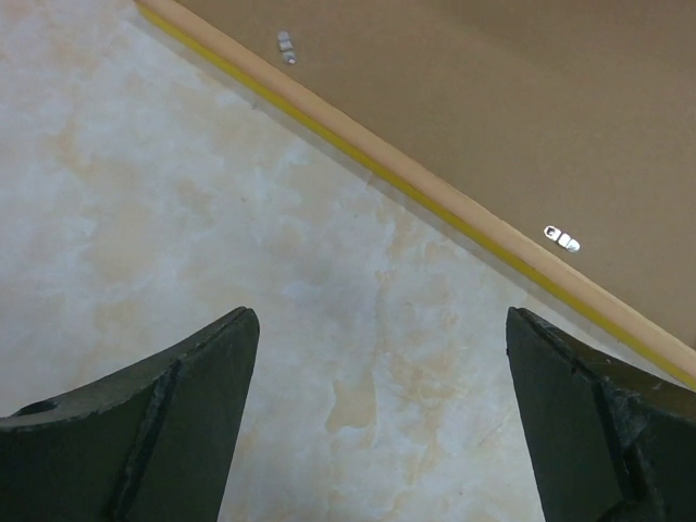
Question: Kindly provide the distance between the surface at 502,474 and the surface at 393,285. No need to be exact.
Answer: 13 cm

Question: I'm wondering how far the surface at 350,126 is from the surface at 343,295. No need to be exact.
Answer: 10 cm

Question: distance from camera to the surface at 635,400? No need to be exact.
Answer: 7 cm

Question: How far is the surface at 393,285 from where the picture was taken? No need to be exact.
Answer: 29 cm

